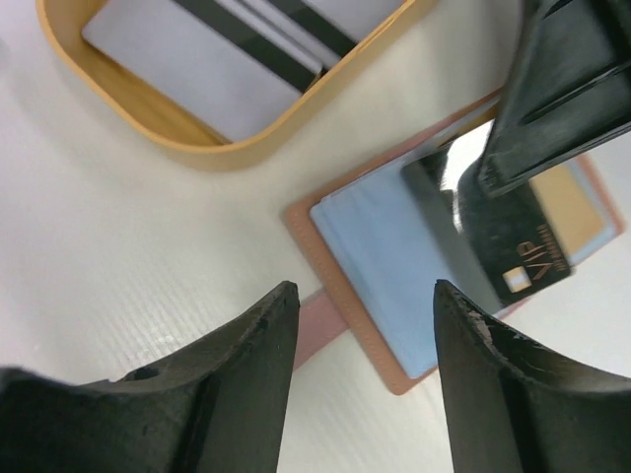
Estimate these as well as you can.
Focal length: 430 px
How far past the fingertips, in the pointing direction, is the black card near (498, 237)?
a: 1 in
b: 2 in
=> b: 2 in
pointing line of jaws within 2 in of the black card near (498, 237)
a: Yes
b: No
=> b: No
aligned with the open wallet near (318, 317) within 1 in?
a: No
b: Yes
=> a: No
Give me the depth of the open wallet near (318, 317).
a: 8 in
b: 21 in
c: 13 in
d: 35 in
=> a: 8 in
